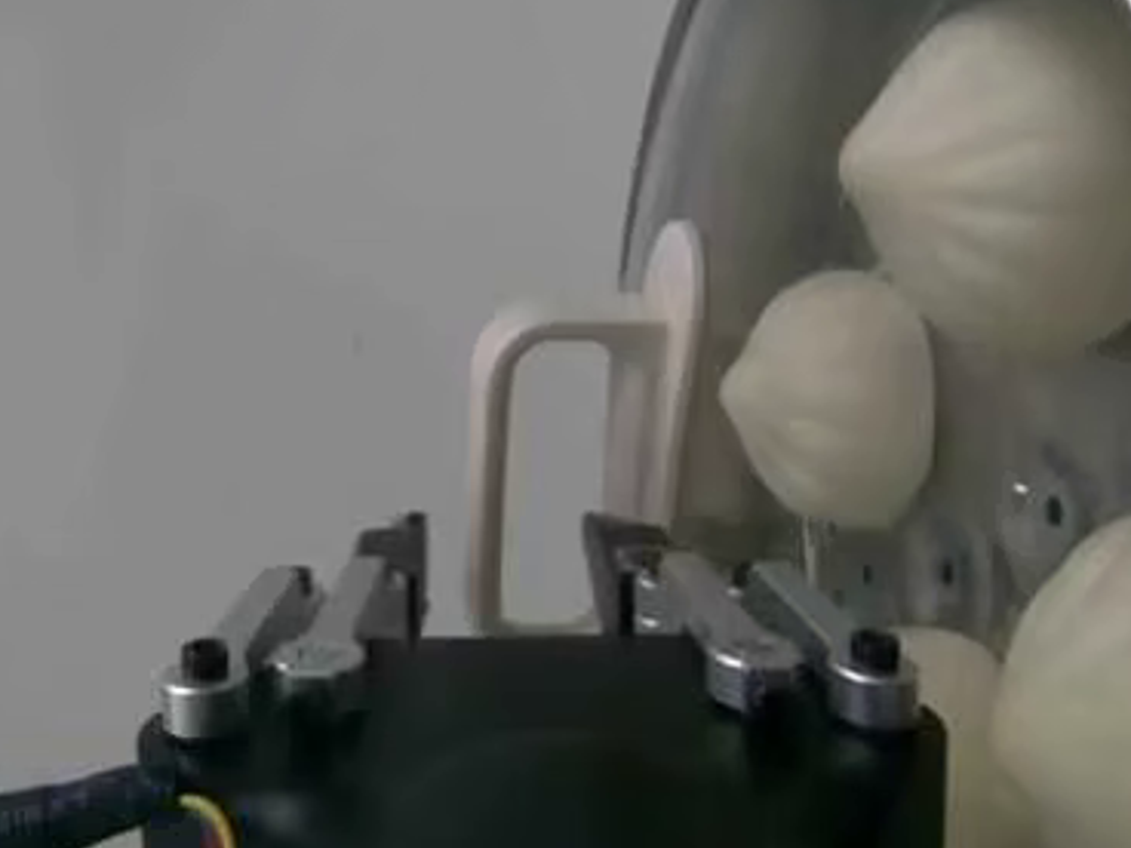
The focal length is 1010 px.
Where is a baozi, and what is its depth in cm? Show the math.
Location: (1015, 161)
Edge pixels: (947, 18), (1095, 345)
Apparent span = sqrt((1095 - 947)**2 + (345 - 18)**2) = 359 px
True span ~ 7.6 cm
Distance = focal length * true span / apparent span = 1010 * 7.6 / 359 = 21.4 cm
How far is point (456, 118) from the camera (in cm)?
54.5
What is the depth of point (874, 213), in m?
0.226
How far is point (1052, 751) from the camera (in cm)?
15.7
